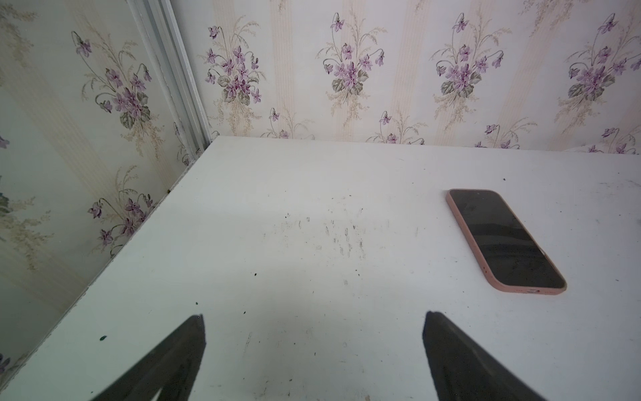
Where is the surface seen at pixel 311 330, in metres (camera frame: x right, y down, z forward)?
(-0.004, 0.116, 0.211)

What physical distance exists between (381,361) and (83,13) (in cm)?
50.5

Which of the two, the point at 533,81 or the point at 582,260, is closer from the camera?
the point at 582,260

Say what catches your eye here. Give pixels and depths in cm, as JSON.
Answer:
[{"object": "pink case", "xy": [506, 242], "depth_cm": 27.0}]

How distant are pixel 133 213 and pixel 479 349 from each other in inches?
17.98

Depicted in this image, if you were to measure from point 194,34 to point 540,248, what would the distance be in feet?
2.05

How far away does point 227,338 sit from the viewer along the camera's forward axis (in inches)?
8.14

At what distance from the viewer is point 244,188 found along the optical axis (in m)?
0.36

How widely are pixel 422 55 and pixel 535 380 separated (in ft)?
1.48

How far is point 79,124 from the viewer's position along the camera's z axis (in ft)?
0.94

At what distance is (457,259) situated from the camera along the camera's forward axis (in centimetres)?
26.5

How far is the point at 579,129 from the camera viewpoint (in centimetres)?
45.6

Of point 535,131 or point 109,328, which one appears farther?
point 535,131

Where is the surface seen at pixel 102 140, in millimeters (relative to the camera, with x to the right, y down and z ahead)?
(-300, -75, 316)

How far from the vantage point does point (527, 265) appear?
0.810 feet

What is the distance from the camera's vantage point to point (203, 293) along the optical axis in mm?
239

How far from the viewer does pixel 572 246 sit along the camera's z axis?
10.93 inches

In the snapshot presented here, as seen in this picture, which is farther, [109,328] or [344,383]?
[109,328]
